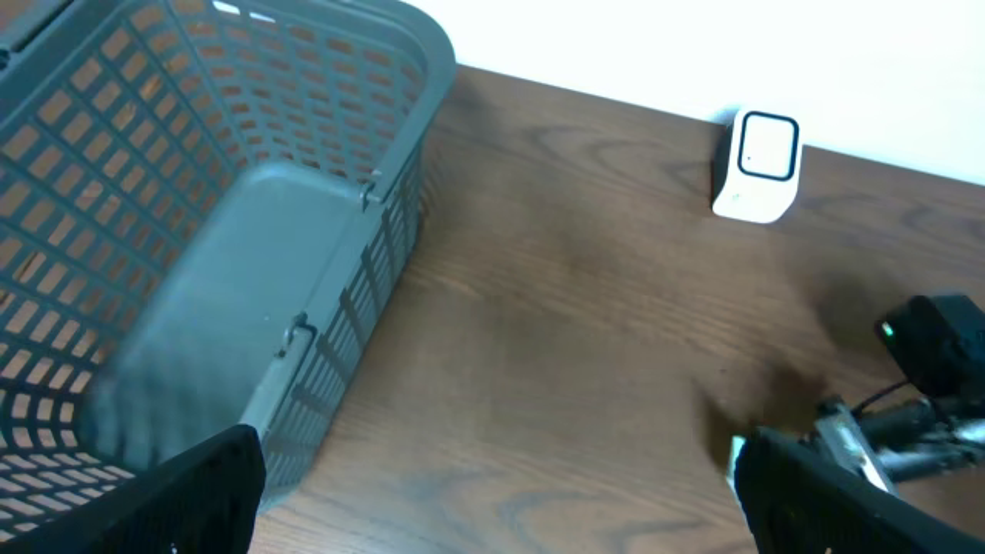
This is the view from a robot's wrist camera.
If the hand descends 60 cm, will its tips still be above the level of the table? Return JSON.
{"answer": false}
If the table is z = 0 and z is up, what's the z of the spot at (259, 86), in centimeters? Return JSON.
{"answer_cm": 16.3}
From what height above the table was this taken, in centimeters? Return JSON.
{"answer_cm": 55.2}
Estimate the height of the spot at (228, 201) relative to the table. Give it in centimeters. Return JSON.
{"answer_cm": 2.9}
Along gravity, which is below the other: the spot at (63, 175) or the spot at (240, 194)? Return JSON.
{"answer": "spot at (240, 194)"}
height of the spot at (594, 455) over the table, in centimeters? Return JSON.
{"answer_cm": 0.0}
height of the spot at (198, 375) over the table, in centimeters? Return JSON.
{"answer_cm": 2.1}
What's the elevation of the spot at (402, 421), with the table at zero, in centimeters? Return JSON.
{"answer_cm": 0.0}
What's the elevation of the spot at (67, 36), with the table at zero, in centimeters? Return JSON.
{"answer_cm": 26.5}
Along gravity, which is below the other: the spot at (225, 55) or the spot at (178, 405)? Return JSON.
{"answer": "spot at (178, 405)"}
